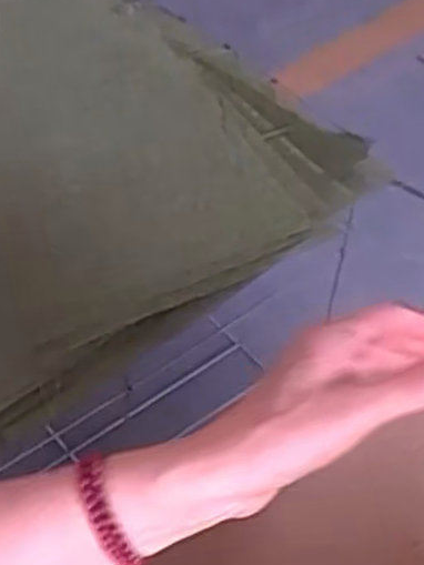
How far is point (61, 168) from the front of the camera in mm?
773

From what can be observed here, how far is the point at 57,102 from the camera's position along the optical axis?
0.811 meters

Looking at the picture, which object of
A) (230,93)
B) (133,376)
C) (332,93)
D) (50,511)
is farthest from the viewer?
(332,93)

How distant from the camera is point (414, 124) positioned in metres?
1.527

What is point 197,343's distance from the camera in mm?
829

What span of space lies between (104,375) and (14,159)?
0.244 meters

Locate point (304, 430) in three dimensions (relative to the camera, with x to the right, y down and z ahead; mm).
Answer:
(40, 64, 374)

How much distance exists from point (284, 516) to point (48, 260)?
1.394 ft

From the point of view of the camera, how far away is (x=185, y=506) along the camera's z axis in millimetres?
379

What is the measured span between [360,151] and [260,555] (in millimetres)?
436

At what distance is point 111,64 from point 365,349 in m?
0.507

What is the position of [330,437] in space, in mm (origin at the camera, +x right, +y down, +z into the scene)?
(51, 68, 379)

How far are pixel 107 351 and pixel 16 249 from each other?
0.144 meters

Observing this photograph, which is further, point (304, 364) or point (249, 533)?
point (249, 533)

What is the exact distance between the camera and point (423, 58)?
163.0 cm

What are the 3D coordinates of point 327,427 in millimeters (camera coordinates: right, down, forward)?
(50, 63, 377)

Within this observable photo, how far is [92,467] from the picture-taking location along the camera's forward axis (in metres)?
0.377

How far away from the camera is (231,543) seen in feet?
3.073

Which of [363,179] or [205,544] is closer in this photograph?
[363,179]

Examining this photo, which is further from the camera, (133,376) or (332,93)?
(332,93)

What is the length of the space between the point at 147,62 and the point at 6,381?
1.263 feet

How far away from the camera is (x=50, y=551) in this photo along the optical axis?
14.90 inches

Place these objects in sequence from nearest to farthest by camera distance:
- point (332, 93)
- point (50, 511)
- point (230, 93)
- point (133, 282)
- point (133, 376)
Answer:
point (50, 511) < point (133, 282) < point (133, 376) < point (230, 93) < point (332, 93)
